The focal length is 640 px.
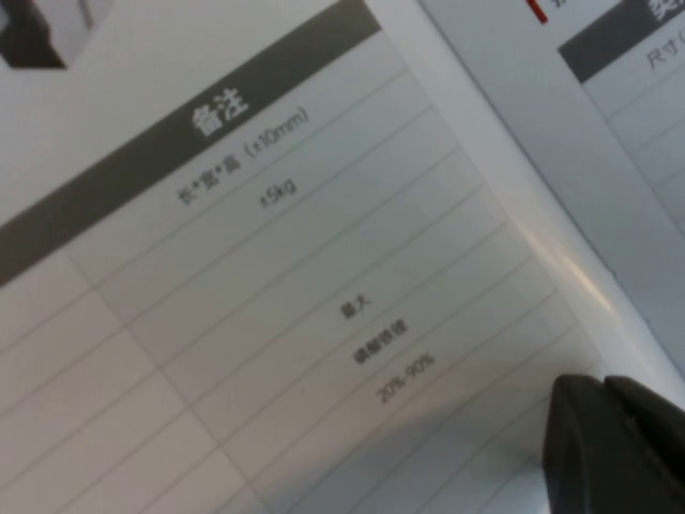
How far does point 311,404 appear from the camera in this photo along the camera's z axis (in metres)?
0.115

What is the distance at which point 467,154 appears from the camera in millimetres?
132

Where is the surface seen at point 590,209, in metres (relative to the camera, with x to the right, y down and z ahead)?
(0.055, -0.012, 0.142)

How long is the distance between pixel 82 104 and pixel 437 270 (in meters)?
0.071

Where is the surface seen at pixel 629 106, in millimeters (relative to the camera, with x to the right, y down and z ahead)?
(66, -36, 147)

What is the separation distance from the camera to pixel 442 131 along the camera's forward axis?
0.429ft

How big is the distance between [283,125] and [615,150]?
0.248 ft

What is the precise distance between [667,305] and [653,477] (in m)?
0.076

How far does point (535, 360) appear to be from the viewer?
127mm

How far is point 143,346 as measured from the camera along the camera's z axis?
110 millimetres

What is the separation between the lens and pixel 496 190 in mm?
133

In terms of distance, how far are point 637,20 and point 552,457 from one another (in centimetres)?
10.1

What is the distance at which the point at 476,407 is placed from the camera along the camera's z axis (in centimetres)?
12.3

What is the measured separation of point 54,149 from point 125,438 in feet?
0.166

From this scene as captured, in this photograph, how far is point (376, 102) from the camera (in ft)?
0.416

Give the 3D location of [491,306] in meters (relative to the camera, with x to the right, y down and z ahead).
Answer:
(0.030, 0.008, 0.127)

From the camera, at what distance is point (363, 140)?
4.91 inches

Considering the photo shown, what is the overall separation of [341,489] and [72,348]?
5.2 cm
